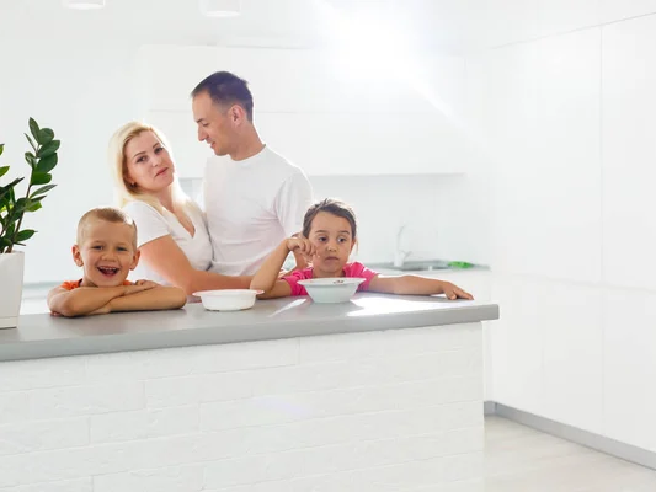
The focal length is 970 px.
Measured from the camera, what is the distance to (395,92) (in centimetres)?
552

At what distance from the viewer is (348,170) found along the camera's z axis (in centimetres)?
544

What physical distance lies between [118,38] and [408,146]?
5.64 ft

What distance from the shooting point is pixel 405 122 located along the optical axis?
5.56 meters

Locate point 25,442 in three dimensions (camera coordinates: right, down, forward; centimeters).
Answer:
(-67, 43, 214)

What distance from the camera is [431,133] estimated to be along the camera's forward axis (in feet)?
18.5

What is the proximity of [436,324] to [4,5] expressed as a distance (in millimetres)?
3448

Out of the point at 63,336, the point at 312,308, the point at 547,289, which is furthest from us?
the point at 547,289

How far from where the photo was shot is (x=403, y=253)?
19.6 ft

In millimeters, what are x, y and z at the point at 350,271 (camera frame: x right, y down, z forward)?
(70, 79, 3055)

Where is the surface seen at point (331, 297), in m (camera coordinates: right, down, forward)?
(0.01, 0.14, 2.68)

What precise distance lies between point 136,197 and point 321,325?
1.16 meters

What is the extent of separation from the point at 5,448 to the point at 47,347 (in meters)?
0.24

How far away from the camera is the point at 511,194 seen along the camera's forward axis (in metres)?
5.42

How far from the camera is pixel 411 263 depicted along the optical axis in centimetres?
596

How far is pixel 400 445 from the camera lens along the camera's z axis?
8.27 feet

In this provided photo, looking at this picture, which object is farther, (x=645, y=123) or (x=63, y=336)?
(x=645, y=123)

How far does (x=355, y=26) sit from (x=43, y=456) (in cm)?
405

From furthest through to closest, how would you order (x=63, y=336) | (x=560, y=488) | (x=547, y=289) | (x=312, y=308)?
1. (x=547, y=289)
2. (x=560, y=488)
3. (x=312, y=308)
4. (x=63, y=336)

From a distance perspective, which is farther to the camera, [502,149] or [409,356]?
[502,149]

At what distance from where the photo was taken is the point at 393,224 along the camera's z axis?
237 inches

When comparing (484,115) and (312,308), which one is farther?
(484,115)

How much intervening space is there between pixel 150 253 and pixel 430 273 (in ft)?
8.21
